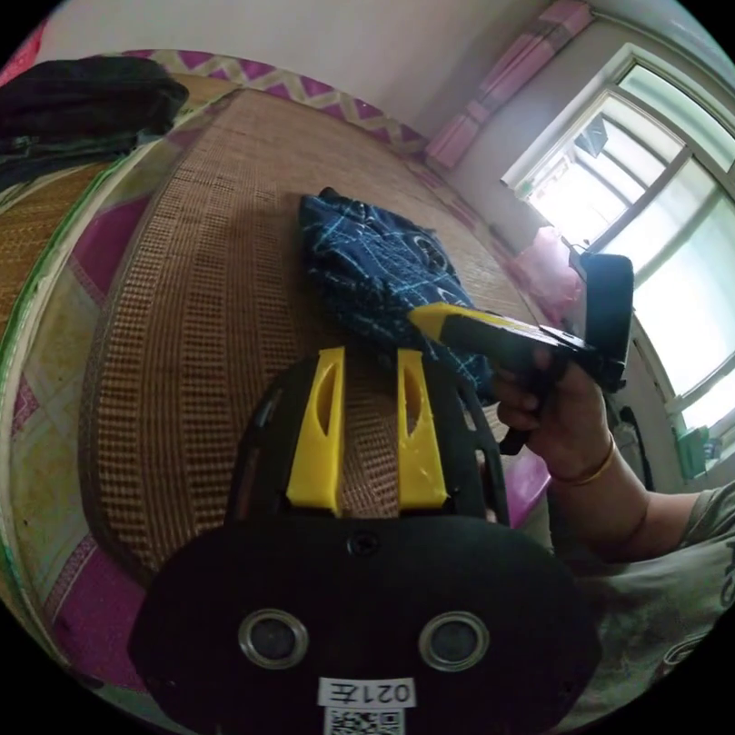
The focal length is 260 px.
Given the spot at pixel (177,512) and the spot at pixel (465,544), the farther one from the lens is the spot at pixel (177,512).
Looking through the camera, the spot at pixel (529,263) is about 90.7 cm away.
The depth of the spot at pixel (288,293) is 25.6 cm.
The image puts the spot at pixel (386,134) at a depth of 137.2 cm.
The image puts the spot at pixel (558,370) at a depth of 14.4 cm.
